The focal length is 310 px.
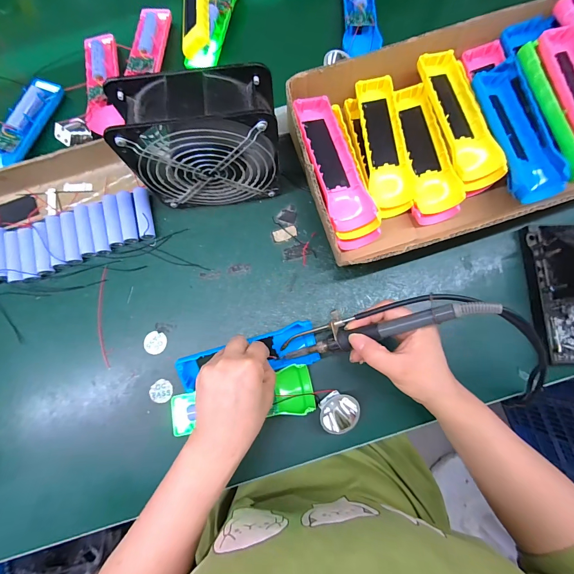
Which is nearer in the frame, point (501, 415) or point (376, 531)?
point (376, 531)

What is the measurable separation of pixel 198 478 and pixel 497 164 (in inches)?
16.74

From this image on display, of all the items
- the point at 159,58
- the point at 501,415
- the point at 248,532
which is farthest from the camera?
the point at 501,415

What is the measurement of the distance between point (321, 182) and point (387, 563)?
0.317 metres

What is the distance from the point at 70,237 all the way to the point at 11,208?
0.307ft

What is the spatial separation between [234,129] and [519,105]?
0.326 metres

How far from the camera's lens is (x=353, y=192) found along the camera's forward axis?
13.42 inches

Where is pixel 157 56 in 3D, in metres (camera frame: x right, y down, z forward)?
(-0.181, -0.321, 0.431)

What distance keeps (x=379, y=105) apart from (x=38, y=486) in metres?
0.599

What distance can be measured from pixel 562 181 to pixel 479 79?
145 mm

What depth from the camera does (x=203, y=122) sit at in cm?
26.3

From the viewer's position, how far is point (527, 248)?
1.199 feet

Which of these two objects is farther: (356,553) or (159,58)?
(159,58)

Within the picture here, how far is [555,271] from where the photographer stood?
1.122ft

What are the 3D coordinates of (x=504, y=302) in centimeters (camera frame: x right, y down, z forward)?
(25.9, 1.9, 36.9)

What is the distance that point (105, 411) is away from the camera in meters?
0.364

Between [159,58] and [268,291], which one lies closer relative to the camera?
[268,291]

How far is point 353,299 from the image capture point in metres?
0.375

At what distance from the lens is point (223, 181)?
34.1 centimetres

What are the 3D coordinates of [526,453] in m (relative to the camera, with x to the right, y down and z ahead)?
(0.209, 0.145, 0.269)

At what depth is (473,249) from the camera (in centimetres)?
38.1

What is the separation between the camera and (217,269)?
389mm

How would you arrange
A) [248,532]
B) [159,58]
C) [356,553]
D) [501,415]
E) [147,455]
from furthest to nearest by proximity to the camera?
[501,415]
[159,58]
[147,455]
[248,532]
[356,553]
